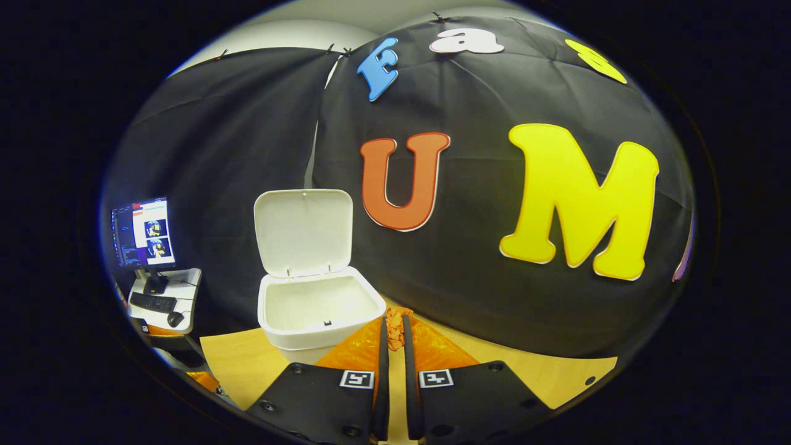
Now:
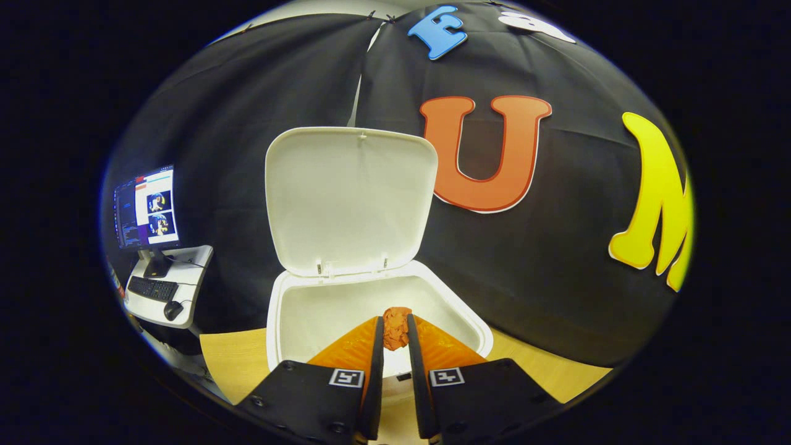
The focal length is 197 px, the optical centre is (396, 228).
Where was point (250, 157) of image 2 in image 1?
[230, 192]
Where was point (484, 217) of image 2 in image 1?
[405, 233]
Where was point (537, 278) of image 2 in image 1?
[453, 276]
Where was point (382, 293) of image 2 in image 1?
[331, 288]
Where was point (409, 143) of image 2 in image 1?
[334, 194]
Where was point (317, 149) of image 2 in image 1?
[281, 203]
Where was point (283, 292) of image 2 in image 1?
[266, 288]
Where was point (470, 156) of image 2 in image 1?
[394, 188]
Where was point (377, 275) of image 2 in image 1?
[325, 276]
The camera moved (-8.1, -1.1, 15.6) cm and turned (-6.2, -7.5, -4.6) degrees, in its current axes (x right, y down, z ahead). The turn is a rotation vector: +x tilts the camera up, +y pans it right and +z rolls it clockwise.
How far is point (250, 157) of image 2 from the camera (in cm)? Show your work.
Match in image 1: (230, 192)
Lens distortion: too large to triangulate
Depth: about 59.7 cm
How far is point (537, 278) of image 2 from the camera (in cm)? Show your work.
Match in image 1: (453, 276)
Lens distortion: too large to triangulate
Depth: about 30.1 cm
